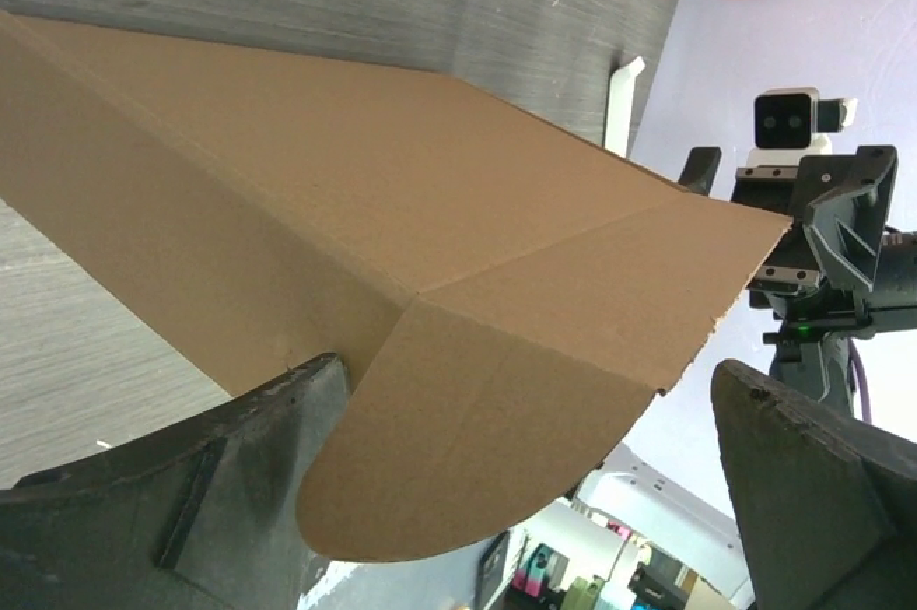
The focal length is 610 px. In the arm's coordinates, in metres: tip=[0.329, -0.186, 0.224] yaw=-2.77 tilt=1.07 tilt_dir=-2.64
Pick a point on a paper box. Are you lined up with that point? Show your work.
Paper box: at (312, 204)
Where the gripper would land if lowered straight down: (40, 145)
Gap right in the picture ≈ -0.003 m
Gap up in the picture ≈ 0.026 m, after correcting for the viewing angle (in raw pixels, the point is below the landing spot)
Picture right, in the arm's axes = (cos(yaw), sin(yaw)) = (cos(-2.77), sin(-2.77)) = (-0.932, -0.363)
Picture up, in the arm's axes = (-sin(yaw), cos(yaw)) = (0.363, -0.932)
Move = gap right × picture right + gap up × picture up = -0.003 × (-0.932, -0.363) + 0.026 × (0.363, -0.932) = (0.012, -0.023) m
Target = tip + move = (0.329, -0.186) + (0.012, -0.023) = (0.341, -0.209) m
Length of the move = √(0.012² + (-0.023)²) = 0.026 m
Lined up (within 0.02 m)? 0.026 ≥ 0.02, so no
